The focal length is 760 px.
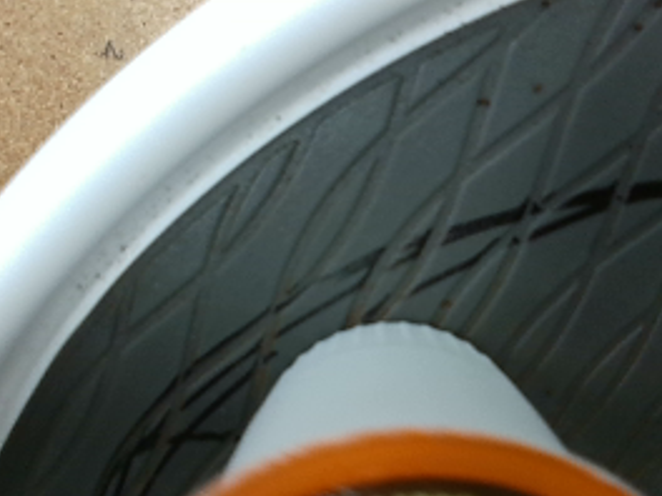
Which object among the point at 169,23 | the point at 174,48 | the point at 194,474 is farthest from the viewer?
the point at 169,23

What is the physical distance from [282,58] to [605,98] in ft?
0.124

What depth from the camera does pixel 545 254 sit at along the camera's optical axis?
94 mm

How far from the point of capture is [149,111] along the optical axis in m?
0.087

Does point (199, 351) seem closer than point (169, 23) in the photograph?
Yes

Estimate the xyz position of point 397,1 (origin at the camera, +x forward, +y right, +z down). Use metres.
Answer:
(0.084, 0.007, -0.027)

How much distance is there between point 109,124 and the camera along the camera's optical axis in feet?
0.288

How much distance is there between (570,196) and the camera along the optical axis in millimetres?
92

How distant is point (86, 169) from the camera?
89mm

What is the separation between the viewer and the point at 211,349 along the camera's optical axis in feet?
0.332

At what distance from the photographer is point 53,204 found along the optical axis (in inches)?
3.56

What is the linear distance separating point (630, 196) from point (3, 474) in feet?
0.297

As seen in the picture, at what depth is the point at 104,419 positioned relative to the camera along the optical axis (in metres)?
0.105

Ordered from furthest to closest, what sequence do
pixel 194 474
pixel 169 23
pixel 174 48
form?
pixel 169 23
pixel 194 474
pixel 174 48

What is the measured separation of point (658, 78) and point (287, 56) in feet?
0.141

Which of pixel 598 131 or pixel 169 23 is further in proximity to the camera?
pixel 169 23

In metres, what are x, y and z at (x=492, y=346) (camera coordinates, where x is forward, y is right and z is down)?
(0.098, 0.021, 0.013)

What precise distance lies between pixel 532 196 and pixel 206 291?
1.69 inches

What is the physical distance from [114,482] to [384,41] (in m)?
0.069

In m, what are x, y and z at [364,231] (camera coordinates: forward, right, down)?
(0.096, 0.004, -0.002)

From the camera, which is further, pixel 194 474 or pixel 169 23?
pixel 169 23

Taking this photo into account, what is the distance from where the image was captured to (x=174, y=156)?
90mm

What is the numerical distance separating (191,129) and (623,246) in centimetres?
5.4
